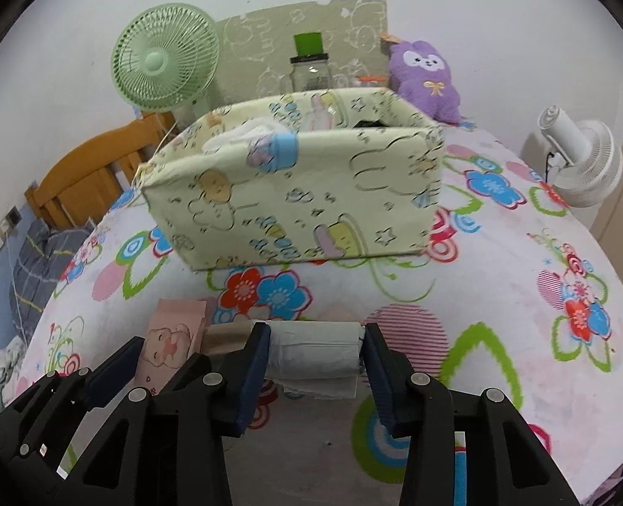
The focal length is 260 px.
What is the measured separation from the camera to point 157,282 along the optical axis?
205mm

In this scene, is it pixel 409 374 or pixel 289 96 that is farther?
pixel 289 96

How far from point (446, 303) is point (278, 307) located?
11.4 cm

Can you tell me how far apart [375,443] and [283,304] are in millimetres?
106

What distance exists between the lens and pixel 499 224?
0.196m

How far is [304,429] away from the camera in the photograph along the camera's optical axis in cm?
11.1

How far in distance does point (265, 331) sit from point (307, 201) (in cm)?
8.0

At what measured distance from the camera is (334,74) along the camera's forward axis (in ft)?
1.633

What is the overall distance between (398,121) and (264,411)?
0.732ft

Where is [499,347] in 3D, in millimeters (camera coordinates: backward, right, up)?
(-121, 117, -57)

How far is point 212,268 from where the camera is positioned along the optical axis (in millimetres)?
199

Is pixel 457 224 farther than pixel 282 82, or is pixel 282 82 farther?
pixel 282 82

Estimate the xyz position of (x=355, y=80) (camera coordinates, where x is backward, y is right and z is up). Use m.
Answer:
(-0.452, 0.091, 0.366)

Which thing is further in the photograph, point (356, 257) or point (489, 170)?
point (489, 170)

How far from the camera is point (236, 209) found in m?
0.154

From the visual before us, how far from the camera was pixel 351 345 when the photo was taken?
0.105 meters

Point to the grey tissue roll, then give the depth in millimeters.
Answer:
(314,349), 106 millimeters

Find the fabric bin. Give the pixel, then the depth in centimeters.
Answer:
(293, 196), 15.0 centimeters

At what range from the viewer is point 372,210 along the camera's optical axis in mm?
156
